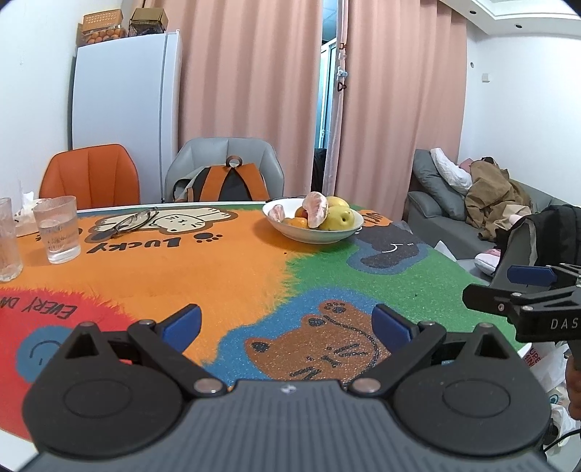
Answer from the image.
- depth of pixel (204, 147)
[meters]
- About 1.025 m.
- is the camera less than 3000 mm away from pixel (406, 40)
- yep
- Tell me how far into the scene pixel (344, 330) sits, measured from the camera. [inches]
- Looks like 11.1 in.
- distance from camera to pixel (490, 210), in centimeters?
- Somewhere near 166.5 cm.
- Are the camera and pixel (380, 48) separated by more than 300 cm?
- nope
